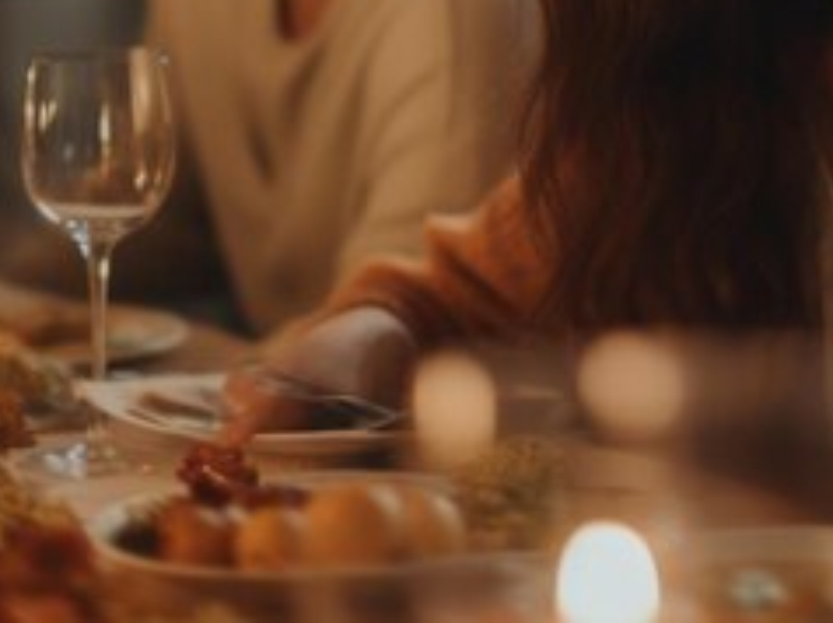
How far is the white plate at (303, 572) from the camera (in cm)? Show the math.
Opposite edges: (95, 552), (502, 555)
Actual span ~ 16.1 cm
Span in the image = sqrt((502 - 95)**2 + (555 - 552)**2) = 407 px
Focal length ~ 2860 px
Depth = focal length * actual span / span in the image = 2860 * 16.1 / 407 = 113.1 cm
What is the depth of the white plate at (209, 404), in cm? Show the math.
Opposite edges: (78, 387), (401, 436)
Actual span ~ 18.2 cm
Span in the image = sqrt((401 - 78)**2 + (436 - 387)**2) = 327 px
Depth = focal length * actual span / span in the image = 2860 * 18.2 / 327 = 159.2 cm
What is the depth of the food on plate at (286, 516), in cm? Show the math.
Opposite edges: (151, 502), (462, 552)
Actual span ~ 12.6 cm
Span in the image = sqrt((462 - 151)**2 + (552 - 502)**2) = 315 px
Depth = focal length * actual span / span in the image = 2860 * 12.6 / 315 = 114.4 cm
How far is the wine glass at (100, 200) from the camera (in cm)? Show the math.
Opposite edges: (97, 50), (97, 467)
Actual span ~ 23.2 cm
Span in the image = 467 - 50 = 417 px
Depth = focal length * actual span / span in the image = 2860 * 23.2 / 417 = 159.1 cm
